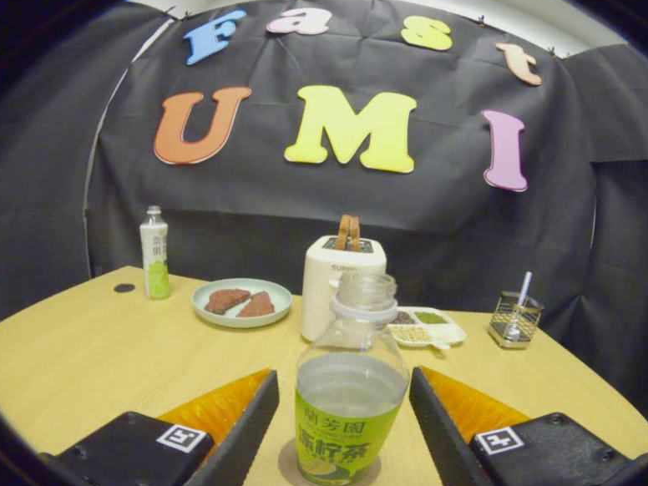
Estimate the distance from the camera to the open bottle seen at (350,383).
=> roughly 11 cm
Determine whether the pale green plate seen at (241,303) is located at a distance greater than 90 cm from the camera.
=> no
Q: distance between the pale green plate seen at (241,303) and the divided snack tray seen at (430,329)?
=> roughly 38 cm
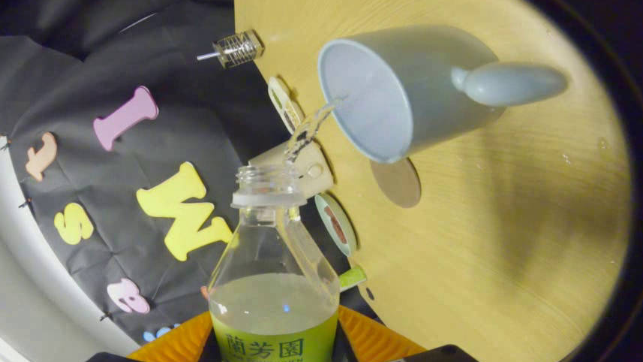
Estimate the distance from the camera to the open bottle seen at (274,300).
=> roughly 8 cm
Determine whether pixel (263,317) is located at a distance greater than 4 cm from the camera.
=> yes
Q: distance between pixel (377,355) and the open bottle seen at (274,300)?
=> roughly 5 cm
